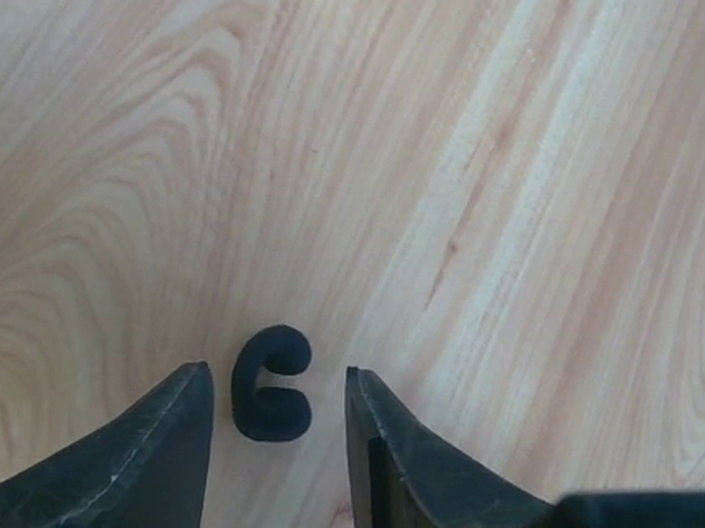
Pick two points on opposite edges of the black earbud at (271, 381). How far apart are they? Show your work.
Actual span ≈ 2.8 cm
Edges: (271, 327), (271, 441)
Apparent span = 441 - 327 = 114 px
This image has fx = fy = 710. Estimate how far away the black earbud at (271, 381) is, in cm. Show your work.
Depth = focal length · actual span / apparent span = 710 · 2.8 / 114 = 17.4 cm
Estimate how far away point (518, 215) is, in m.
0.209
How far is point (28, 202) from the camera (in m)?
0.146
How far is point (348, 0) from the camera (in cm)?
18.0
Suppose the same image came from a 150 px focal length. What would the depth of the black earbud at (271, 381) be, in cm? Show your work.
Depth = focal length · actual span / apparent span = 150 · 2.8 / 114 = 3.7 cm
